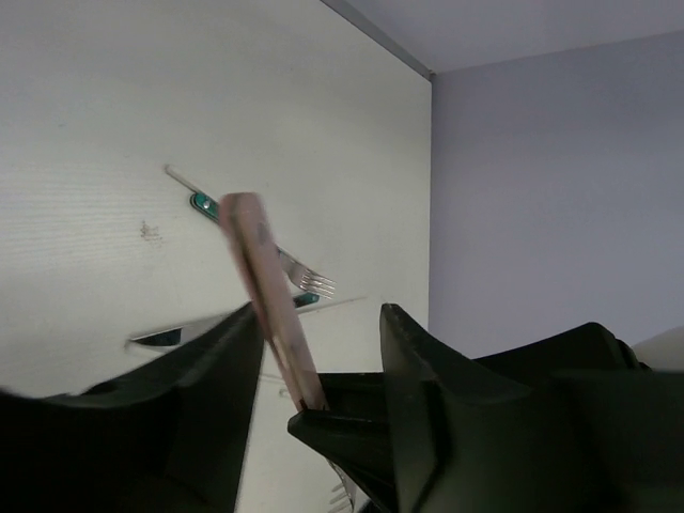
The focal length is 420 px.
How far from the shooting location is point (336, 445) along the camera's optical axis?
0.16m

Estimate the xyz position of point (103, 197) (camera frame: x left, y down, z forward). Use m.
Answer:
(0.158, -0.044, 0.279)

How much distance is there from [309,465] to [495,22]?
66.5 centimetres

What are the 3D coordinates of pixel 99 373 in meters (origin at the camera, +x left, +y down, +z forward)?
(0.164, 0.076, 0.285)

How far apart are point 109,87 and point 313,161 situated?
0.791ft

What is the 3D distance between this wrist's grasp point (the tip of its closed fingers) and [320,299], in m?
0.36

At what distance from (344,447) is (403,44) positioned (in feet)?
2.21

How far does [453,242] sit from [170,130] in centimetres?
65.3

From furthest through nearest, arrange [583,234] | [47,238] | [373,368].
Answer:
1. [583,234]
2. [373,368]
3. [47,238]

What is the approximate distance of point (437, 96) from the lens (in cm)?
84.7

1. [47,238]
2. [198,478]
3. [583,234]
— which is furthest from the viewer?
[583,234]

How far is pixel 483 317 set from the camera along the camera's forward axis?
2.761 ft

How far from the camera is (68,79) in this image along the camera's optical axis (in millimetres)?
257

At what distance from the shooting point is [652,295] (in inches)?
27.20

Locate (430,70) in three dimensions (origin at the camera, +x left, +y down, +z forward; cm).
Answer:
(-17.7, -37.1, 79.8)

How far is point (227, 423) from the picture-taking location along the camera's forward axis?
100 mm

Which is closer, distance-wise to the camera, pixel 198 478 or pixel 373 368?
pixel 198 478

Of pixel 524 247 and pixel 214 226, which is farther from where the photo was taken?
pixel 524 247

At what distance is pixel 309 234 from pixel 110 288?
24.0cm

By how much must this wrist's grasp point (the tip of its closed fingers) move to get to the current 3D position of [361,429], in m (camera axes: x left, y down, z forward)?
(-0.014, 0.043, 0.002)

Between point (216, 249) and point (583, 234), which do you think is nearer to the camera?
point (216, 249)

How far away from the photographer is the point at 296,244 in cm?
46.6

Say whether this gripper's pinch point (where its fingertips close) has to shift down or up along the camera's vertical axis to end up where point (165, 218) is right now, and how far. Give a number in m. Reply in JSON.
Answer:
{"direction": "up", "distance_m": 0.051}

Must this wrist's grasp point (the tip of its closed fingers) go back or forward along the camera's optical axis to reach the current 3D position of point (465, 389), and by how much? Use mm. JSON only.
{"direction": "back", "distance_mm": 78}

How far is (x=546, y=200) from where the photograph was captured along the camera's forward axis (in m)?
0.76

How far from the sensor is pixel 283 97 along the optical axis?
43.1 cm

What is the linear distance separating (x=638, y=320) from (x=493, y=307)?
239mm
